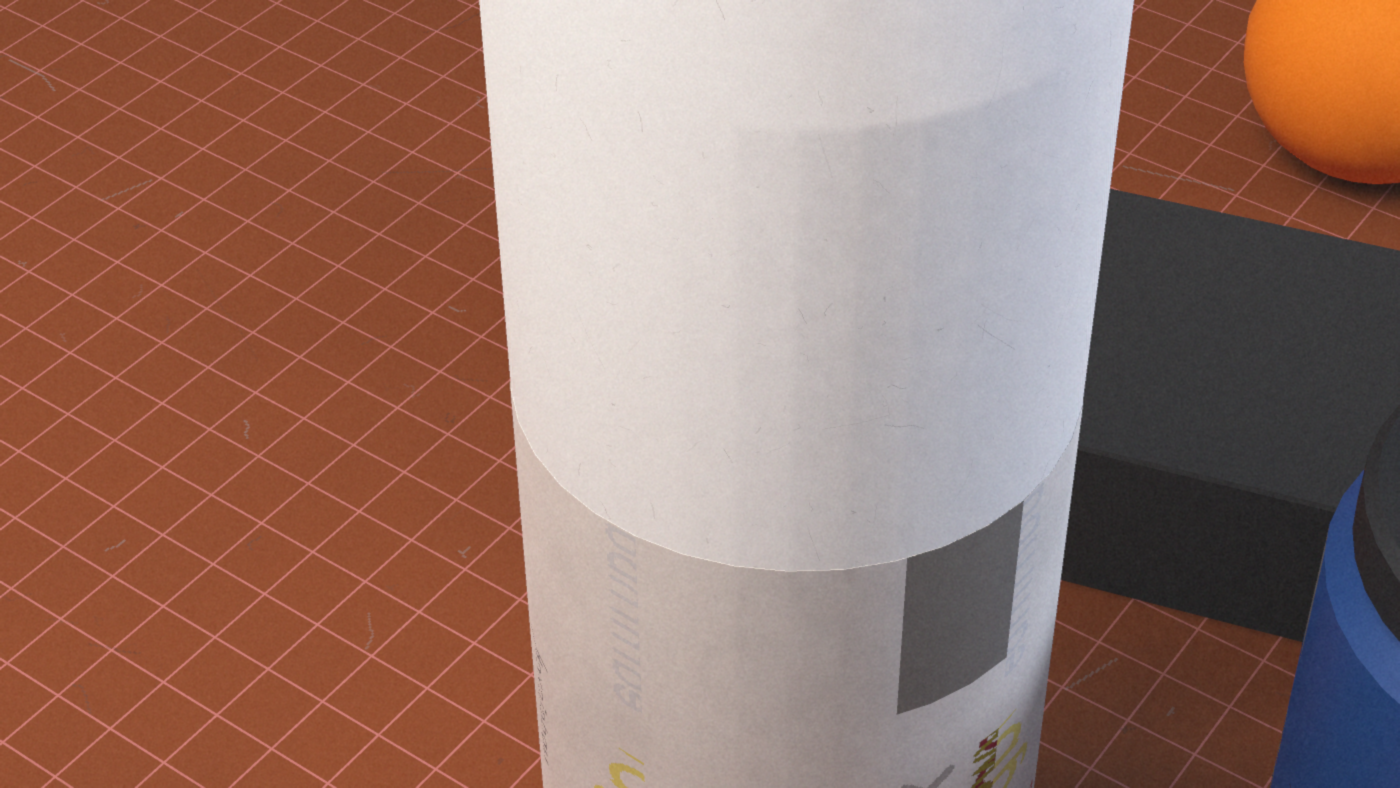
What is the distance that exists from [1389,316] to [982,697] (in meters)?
0.218

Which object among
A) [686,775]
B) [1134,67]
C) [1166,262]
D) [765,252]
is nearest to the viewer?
[765,252]

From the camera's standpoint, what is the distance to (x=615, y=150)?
0.315m

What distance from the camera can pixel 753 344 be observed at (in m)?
0.327

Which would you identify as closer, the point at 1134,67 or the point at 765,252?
the point at 765,252

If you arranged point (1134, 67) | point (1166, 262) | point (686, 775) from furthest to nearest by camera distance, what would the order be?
point (1134, 67) → point (1166, 262) → point (686, 775)

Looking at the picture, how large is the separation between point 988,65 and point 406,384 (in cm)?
32.9

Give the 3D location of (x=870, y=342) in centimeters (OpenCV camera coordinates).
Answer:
(2.2, -0.7, 32.7)

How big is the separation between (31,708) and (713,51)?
11.77 inches

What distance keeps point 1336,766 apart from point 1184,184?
27.0 centimetres

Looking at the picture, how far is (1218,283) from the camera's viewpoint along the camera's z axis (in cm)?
57.5

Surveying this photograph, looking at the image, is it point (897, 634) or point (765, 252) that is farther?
point (897, 634)

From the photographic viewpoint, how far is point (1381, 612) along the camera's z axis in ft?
1.337

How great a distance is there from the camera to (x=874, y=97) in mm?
302

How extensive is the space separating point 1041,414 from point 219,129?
388mm

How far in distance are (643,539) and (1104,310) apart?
234 mm

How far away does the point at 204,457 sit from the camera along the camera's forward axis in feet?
1.958

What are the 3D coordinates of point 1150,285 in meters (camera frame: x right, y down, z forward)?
(0.103, -0.025, 0.575)

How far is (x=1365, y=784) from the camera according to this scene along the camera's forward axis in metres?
0.421

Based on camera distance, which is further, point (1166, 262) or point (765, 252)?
point (1166, 262)

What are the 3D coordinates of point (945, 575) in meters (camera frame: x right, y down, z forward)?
(0.035, 0.026, 0.363)

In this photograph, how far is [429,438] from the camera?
0.601 metres

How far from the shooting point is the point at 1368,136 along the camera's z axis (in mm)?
635
